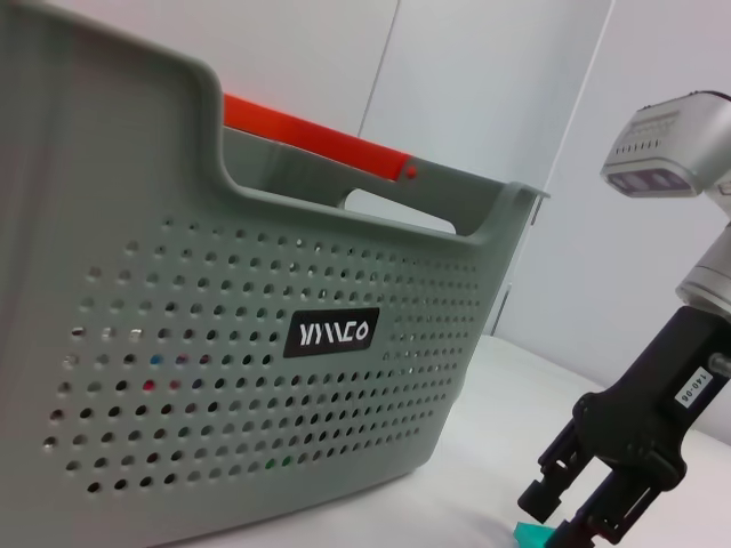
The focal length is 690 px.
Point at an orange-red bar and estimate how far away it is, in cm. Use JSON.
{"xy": [247, 117], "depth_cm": 53.6}
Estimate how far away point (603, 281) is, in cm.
88.6
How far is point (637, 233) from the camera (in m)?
0.862
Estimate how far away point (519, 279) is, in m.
0.954
